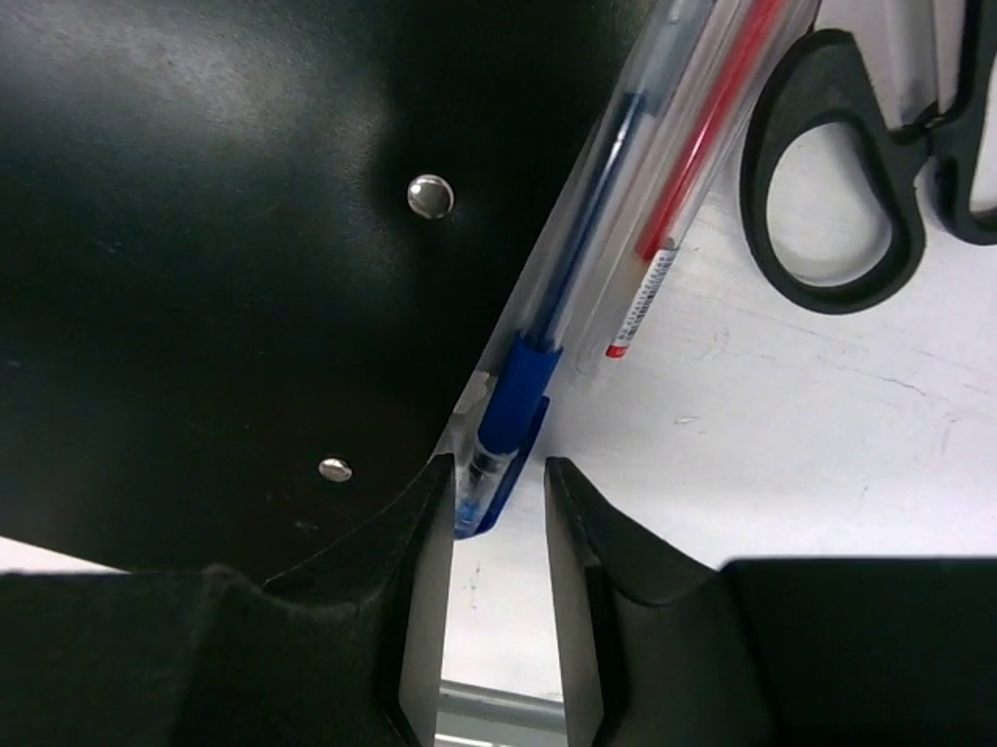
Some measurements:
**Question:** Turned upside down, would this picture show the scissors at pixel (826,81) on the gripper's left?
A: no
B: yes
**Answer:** B

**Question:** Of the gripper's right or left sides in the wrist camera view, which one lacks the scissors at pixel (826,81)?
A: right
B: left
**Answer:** B

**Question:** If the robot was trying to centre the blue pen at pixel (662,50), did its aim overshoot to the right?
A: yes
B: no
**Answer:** B

